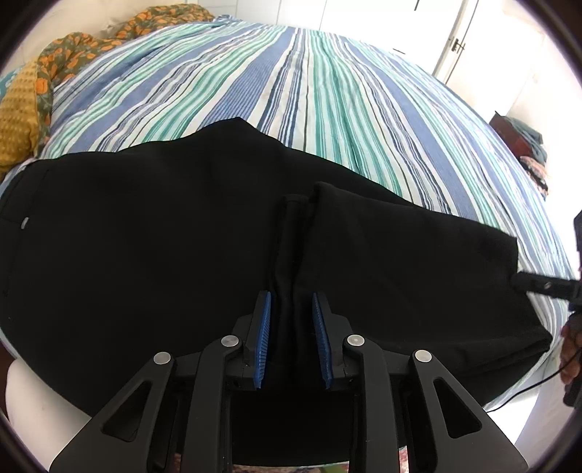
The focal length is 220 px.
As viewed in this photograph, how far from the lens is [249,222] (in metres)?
0.144

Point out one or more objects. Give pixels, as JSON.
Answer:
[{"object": "crumpled orange-patterned blanket", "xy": [73, 55]}, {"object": "yellow cloth", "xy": [18, 120]}]

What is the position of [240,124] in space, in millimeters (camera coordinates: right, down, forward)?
(-44, -106, 183)

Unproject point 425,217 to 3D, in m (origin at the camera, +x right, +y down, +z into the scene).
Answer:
(0.124, -0.021, 0.174)

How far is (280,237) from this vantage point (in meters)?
0.140

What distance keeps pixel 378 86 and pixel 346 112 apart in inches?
8.75

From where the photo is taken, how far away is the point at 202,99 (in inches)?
10.13

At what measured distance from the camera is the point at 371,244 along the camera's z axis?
14.5 centimetres

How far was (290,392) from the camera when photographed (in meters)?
0.096

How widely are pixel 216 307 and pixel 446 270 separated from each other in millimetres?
172

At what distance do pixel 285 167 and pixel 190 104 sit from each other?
0.203m

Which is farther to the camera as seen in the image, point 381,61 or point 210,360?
point 381,61

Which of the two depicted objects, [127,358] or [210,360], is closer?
[210,360]

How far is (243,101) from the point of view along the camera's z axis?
26.6 cm

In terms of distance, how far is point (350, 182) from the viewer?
0.584 feet

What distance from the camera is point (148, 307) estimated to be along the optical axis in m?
0.104

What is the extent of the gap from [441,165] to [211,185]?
1.059 feet

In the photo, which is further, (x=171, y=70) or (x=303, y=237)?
(x=171, y=70)
